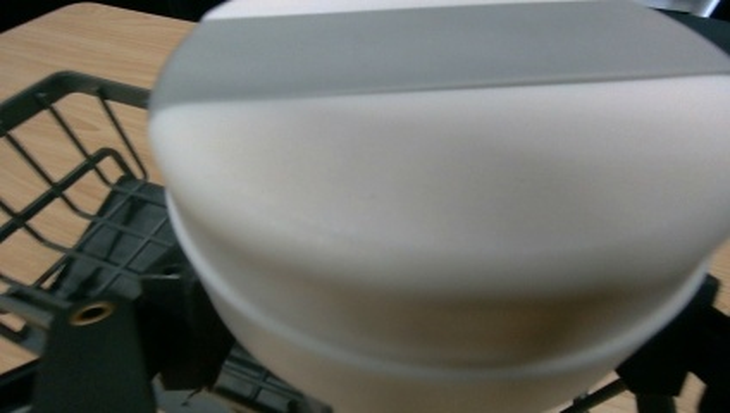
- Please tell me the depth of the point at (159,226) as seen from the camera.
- Approx. 18.7 centimetres
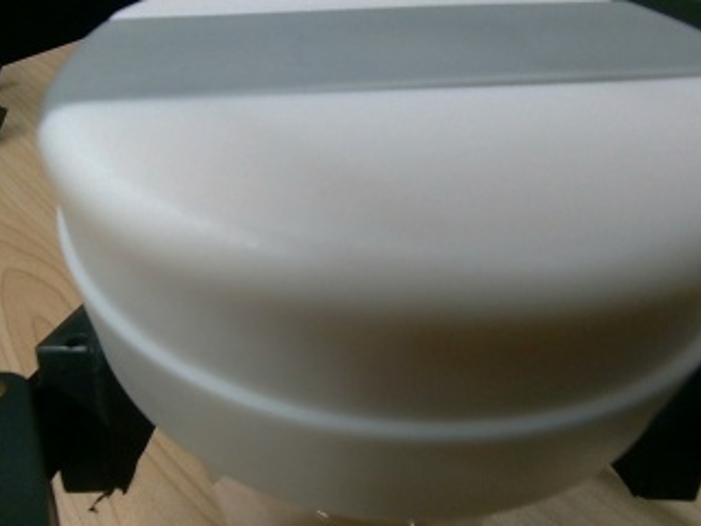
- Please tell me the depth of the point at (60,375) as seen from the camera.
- Approx. 6.8 centimetres
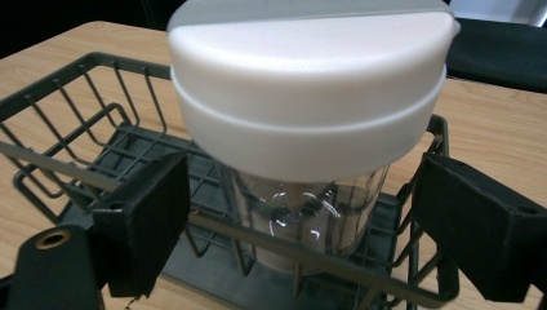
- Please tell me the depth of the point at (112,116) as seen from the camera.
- Approx. 31.4 centimetres
